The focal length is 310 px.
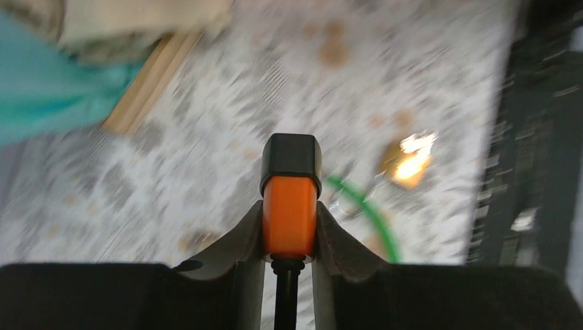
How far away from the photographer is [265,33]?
0.478 metres

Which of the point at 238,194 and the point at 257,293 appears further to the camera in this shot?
the point at 238,194

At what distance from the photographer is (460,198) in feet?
1.355

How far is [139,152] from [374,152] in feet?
1.184

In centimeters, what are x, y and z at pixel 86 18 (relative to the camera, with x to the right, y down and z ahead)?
(-25.8, -18.5, 38.5)

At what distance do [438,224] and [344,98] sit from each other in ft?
0.726

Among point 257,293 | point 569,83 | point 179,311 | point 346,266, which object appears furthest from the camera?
point 569,83

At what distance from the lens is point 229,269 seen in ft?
0.227

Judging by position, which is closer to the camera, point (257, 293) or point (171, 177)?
point (257, 293)

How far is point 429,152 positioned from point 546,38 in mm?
224

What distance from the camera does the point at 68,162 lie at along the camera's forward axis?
495 millimetres

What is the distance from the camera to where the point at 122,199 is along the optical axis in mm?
475

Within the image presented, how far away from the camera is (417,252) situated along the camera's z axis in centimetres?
41.2

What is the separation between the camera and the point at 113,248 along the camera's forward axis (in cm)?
46.7

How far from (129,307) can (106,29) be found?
451 mm

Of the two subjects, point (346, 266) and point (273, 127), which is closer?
point (346, 266)

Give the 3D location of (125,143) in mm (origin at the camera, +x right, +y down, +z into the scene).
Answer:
(-264, -34, 486)

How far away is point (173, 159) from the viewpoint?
1.550 ft

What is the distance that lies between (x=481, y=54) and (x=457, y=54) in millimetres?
33

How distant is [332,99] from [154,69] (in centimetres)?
26.5

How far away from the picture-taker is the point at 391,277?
3.8 centimetres

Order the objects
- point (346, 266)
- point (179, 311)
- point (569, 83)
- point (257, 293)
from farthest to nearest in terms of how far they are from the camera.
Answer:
1. point (569, 83)
2. point (257, 293)
3. point (346, 266)
4. point (179, 311)

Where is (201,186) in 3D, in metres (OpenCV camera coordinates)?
(-0.136, 0.032, 0.461)
